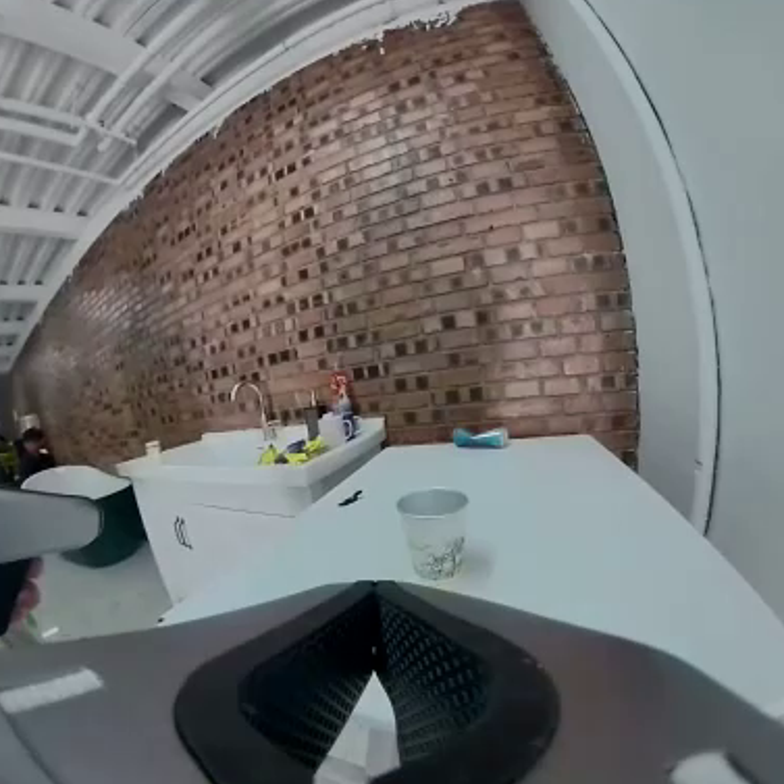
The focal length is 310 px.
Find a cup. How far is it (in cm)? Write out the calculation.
Position in the image: (433, 541)
Endpoints: (406, 534), (464, 534)
Size in pixels = 464 − 406 = 58 px
Real size ≈ 5.7 cm
Depth = focal length × real size ÷ size in pixels = 310 × 5.7 ÷ 58 = 30.5 cm
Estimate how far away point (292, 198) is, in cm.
106.2
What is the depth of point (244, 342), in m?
1.297
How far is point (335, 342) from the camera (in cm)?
112.2
